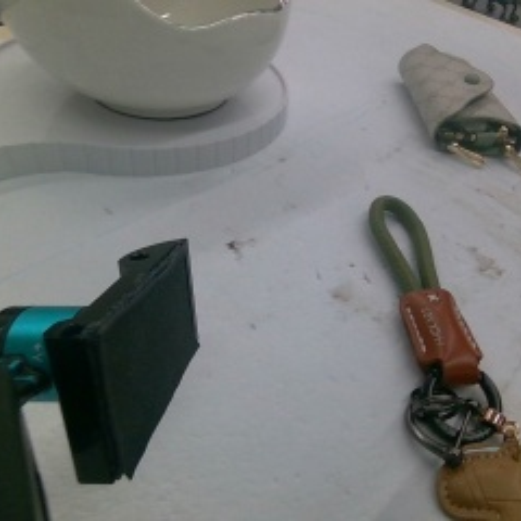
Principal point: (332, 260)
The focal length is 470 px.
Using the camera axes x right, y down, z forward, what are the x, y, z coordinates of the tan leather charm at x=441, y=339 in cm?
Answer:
(3.8, 2.7, 16.4)
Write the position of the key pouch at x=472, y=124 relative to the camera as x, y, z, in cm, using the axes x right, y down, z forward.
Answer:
(8.5, -8.3, 28.7)
